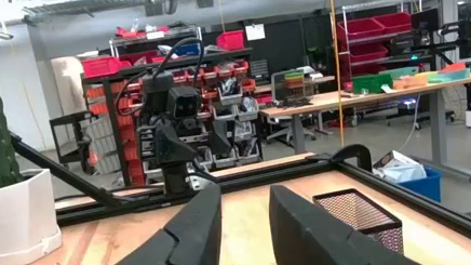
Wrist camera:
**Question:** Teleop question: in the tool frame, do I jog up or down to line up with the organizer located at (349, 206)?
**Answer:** down

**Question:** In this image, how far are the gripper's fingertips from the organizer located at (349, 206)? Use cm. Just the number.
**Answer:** 33.7

